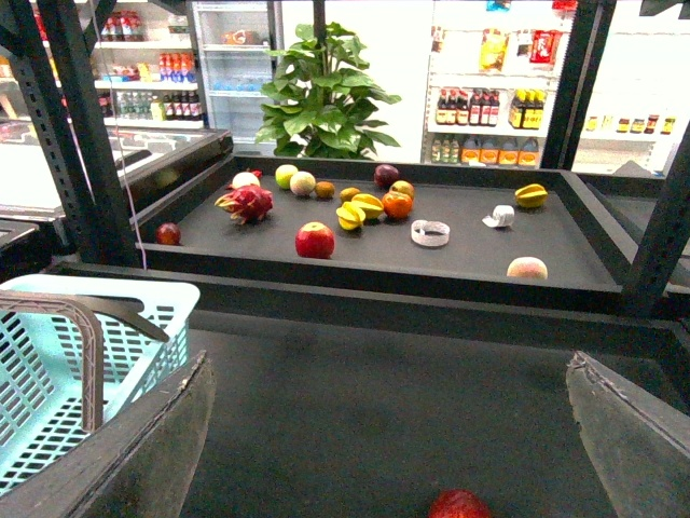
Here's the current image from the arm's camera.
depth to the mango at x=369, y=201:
1163 mm
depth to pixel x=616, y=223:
1001 mm
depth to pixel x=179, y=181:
1295 mm
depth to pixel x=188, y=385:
86 mm
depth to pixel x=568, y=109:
1522 mm
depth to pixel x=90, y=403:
372 mm
